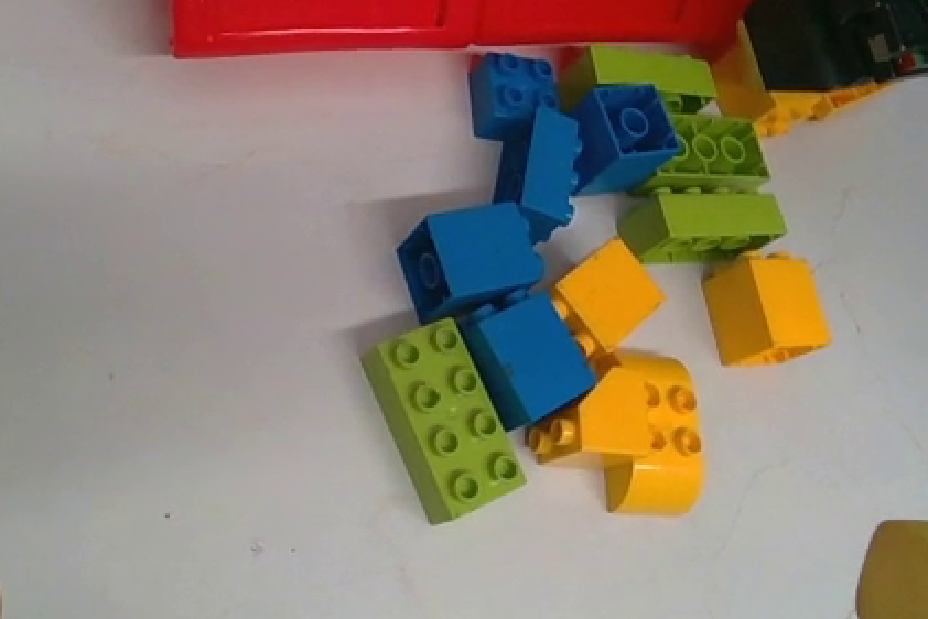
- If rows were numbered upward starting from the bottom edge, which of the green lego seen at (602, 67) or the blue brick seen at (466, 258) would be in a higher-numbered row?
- the green lego
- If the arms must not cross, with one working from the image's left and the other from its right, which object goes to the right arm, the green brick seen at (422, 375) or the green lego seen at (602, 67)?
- the green lego
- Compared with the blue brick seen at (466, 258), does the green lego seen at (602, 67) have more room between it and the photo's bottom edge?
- yes
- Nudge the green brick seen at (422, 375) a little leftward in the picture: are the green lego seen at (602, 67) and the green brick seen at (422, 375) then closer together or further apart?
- further apart
